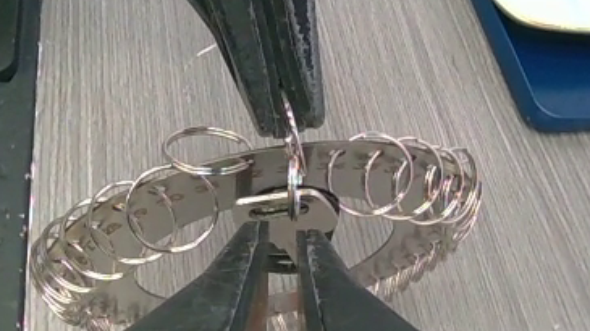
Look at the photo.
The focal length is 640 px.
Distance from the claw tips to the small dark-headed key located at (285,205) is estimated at 1.2 cm.
